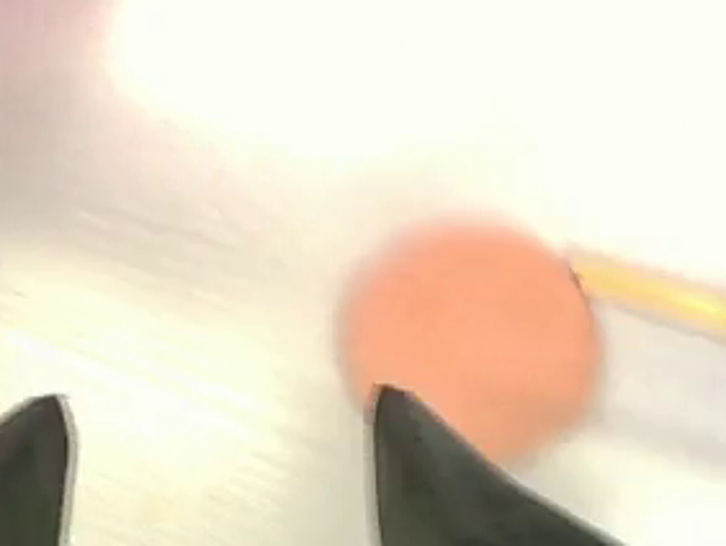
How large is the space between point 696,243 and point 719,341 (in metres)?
0.024

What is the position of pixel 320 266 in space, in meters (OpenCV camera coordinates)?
(-0.011, -0.002, 0.259)

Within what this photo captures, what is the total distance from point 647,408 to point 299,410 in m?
0.085

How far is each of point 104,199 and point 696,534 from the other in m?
0.170

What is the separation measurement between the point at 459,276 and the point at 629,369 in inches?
1.82

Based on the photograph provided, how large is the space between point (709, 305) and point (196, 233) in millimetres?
126

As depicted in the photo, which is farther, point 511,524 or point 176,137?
point 176,137

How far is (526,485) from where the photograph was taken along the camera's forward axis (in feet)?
0.842

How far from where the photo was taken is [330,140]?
0.841 feet

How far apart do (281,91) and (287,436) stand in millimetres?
88

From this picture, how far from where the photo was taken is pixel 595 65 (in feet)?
0.815

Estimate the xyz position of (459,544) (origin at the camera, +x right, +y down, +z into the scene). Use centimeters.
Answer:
(0.8, 2.4, 9.2)

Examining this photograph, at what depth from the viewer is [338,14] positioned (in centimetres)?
25.4

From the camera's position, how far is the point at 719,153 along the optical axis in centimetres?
24.7

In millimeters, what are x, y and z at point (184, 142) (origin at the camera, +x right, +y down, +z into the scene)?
(-46, -34, 261)

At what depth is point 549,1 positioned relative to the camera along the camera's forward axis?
0.249m

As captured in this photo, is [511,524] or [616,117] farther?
[616,117]

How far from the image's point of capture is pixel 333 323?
0.851ft

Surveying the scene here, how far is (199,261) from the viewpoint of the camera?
26.2 centimetres

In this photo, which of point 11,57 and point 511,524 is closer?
point 511,524

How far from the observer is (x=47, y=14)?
0.262m
